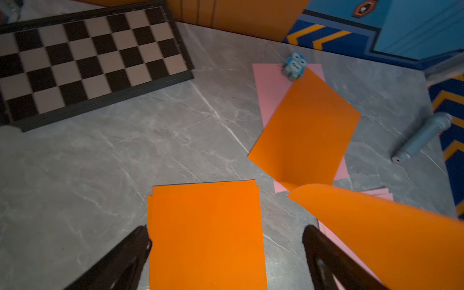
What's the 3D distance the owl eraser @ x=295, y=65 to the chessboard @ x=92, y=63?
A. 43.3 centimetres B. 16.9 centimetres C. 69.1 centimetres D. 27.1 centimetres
A.
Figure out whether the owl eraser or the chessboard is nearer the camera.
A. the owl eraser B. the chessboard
B.
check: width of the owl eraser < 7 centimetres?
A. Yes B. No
A.
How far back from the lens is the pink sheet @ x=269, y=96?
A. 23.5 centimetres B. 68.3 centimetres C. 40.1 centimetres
C.
